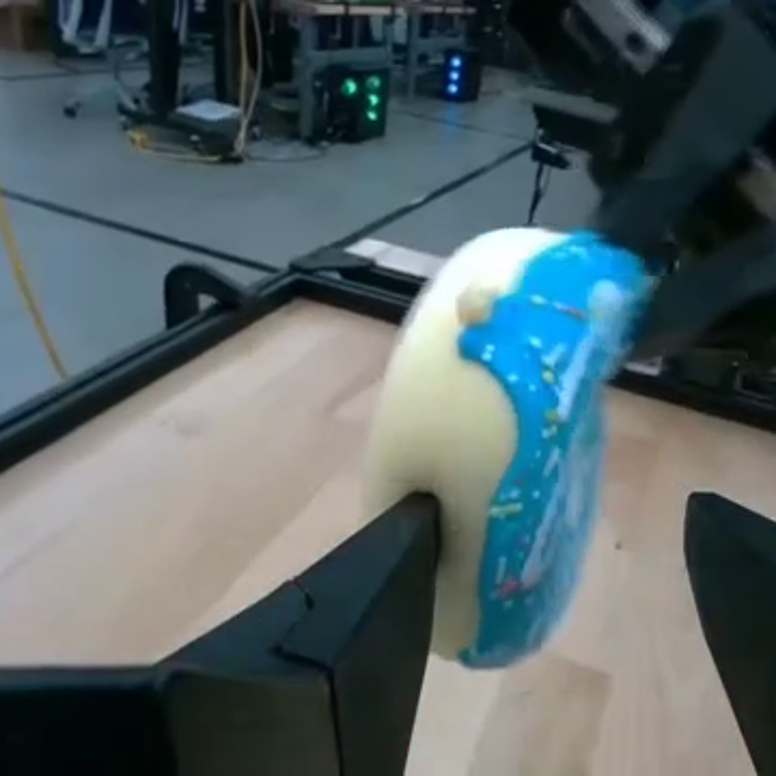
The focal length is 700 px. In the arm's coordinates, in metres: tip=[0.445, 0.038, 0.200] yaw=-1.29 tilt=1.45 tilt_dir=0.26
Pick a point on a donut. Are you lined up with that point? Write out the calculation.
Donut: pixel (522, 432)
Spot straight below the gripper: (559, 517)
Gap right in the picture ~ -0.009 m
Gap up in the picture ~ -0.003 m
Picture right, in the arm's axes = (cos(yaw), sin(yaw)) = (cos(-1.29), sin(-1.29)) = (0.277, -0.961)
Picture up, in the arm's axes = (-sin(yaw), cos(yaw)) = (0.961, 0.277)
Move = gap right * picture right + gap up * picture up = -0.009 * (0.277, -0.961) + (-0.003) * (0.961, 0.277) = (-0.005, 0.008) m
Goal = tip + move = (0.445, 0.038) + (-0.005, 0.008) = (0.440, 0.046) m
Distance to move = sqrt((-0.005)**2 + 0.008**2) = 0.009 m
Lined up (within 0.02 m)? 0.009 < 0.02, so yes
